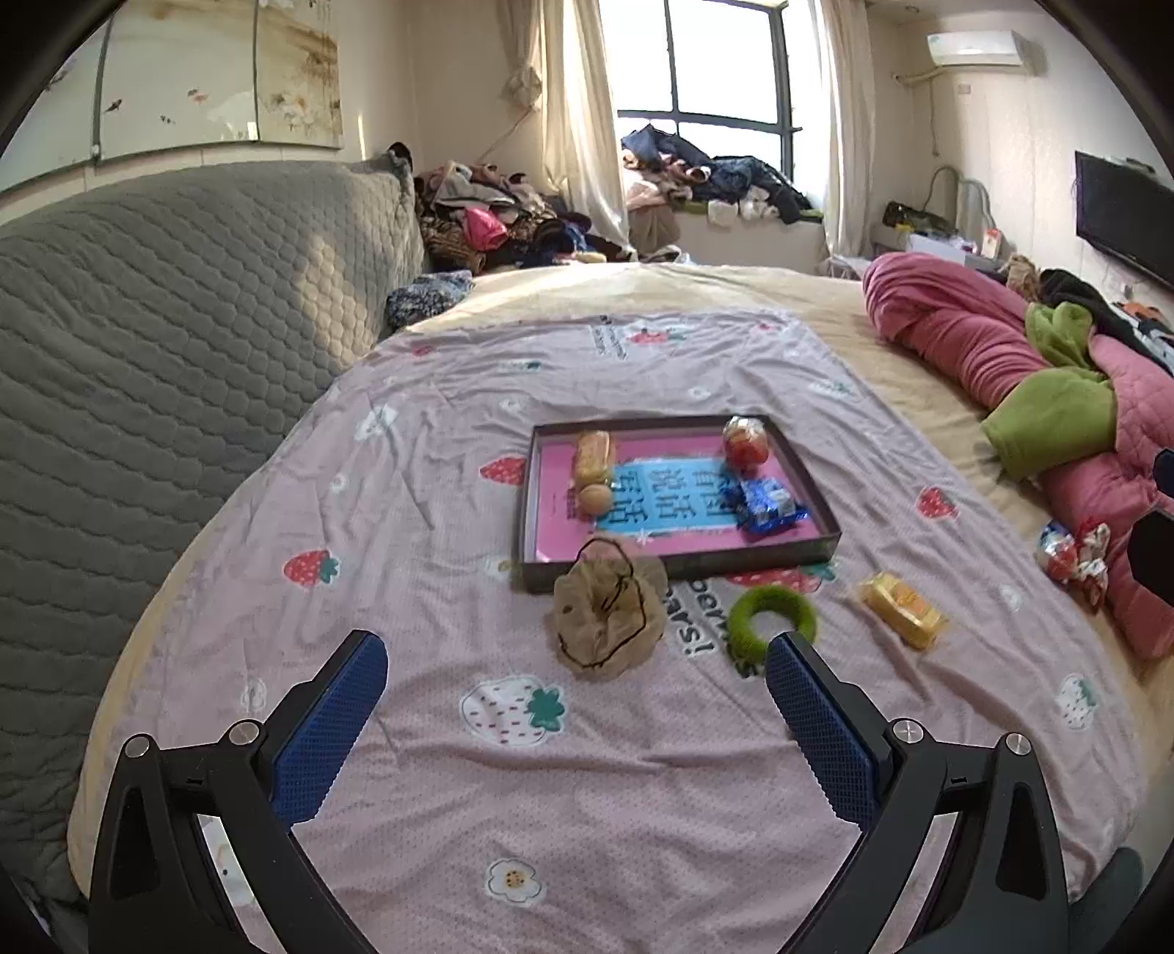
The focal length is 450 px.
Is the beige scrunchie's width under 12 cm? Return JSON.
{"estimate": true}
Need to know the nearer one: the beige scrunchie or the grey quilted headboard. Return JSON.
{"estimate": "beige scrunchie"}
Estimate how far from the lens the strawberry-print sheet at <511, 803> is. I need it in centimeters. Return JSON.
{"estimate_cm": 24}
